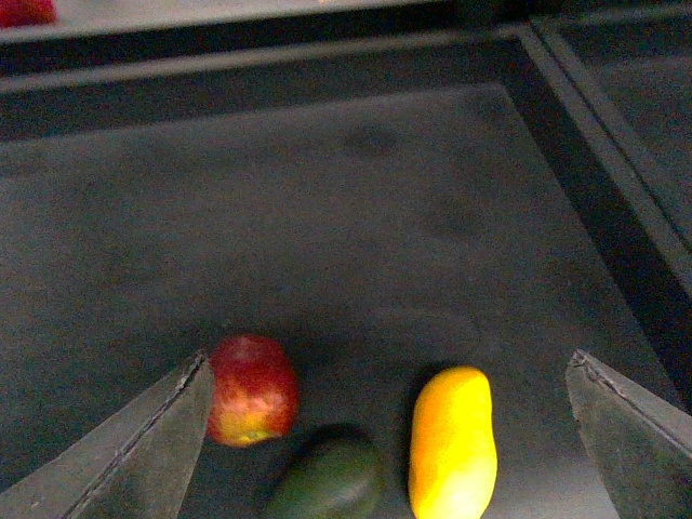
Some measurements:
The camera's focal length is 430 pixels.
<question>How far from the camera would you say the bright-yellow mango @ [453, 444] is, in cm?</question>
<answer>I'd say 30.9 centimetres.</answer>
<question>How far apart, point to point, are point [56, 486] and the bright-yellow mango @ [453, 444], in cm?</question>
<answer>That's roughly 29.1 centimetres.</answer>
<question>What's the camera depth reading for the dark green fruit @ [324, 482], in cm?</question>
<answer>Looks like 29.7 centimetres.</answer>
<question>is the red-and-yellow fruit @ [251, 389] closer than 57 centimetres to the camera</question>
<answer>yes</answer>
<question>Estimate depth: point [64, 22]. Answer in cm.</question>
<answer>Somewhere near 68.2 centimetres.</answer>
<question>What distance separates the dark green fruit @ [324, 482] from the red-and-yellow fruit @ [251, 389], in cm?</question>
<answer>About 8.2 centimetres.</answer>
